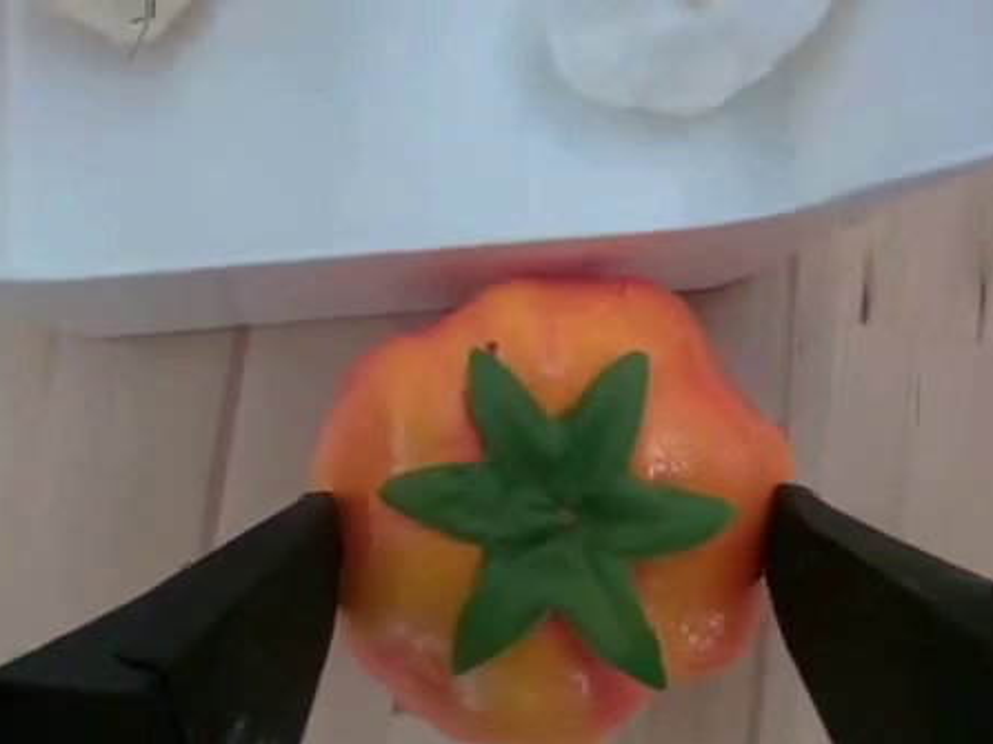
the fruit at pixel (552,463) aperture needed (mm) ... 67
